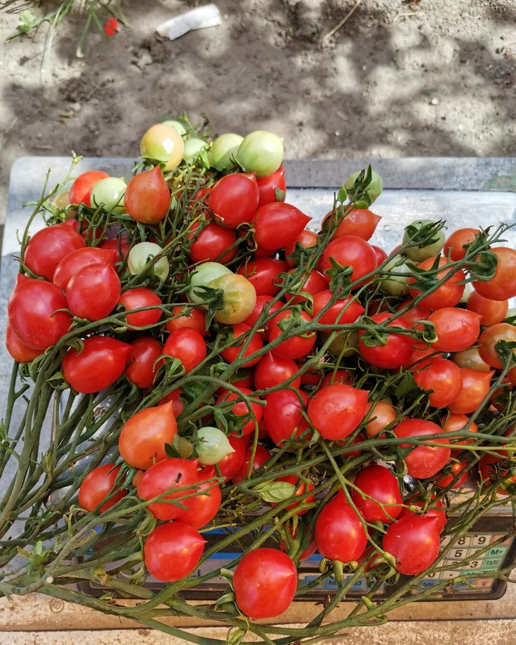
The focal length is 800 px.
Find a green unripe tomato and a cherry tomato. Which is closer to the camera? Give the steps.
Green unripe tomato: pixel (261, 153), depth ≈ 53.5 cm
Cherry tomato: pixel (37, 313), depth ≈ 46.4 cm
Depths: 46.4 < 53.5
Answer: cherry tomato
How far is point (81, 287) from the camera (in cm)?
45.8
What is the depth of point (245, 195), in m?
0.51
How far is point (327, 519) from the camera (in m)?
0.48
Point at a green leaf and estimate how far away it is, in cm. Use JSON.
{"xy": [274, 491], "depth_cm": 46.5}
